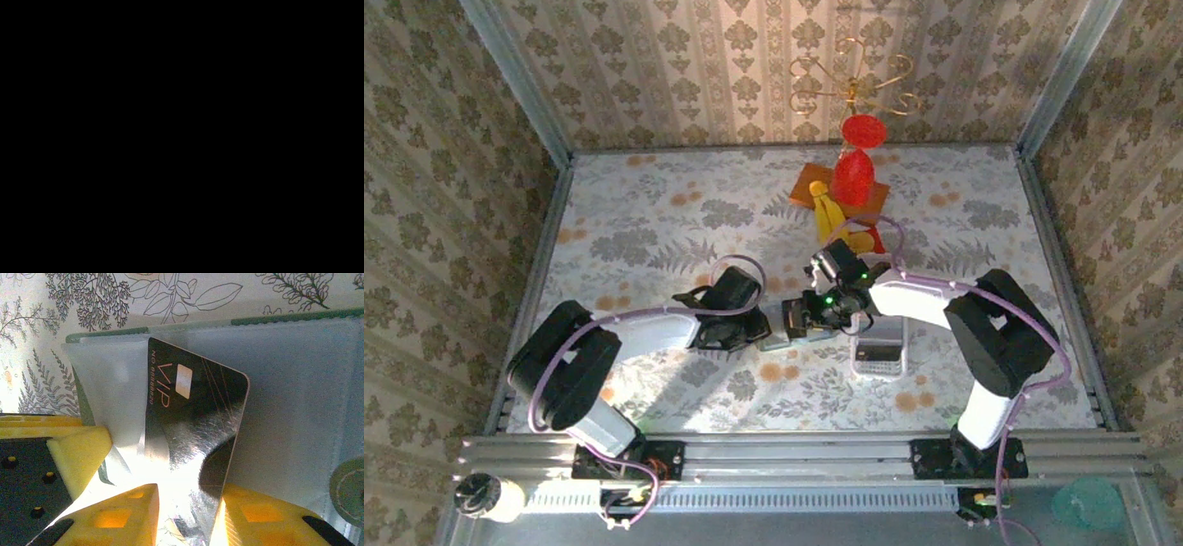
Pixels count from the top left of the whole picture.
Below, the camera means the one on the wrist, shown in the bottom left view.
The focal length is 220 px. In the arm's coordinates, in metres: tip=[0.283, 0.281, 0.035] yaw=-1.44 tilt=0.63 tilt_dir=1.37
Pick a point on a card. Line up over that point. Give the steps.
Card: at (187, 421)
Going straight down, the gripper lands at: (190, 490)
Error right in the image ≈ -0.001 m
Error up in the image ≈ 0.032 m
Image right, in the arm's axes = (cos(yaw), sin(yaw)) = (cos(-1.44), sin(-1.44)) = (0.130, -0.991)
Image up, in the arm's axes = (-sin(yaw), cos(yaw)) = (0.991, 0.130)
Move = error right · image right + error up · image up = -0.001 · (0.130, -0.991) + 0.032 · (0.991, 0.130) = (0.032, 0.005) m
Goal = tip + move = (0.283, 0.281) + (0.032, 0.005) = (0.315, 0.286) m
Distance to move = √(0.032² + 0.005²) = 0.032 m
Lined up before the move (within 0.02 m)? 0.032 ≥ 0.02, so no
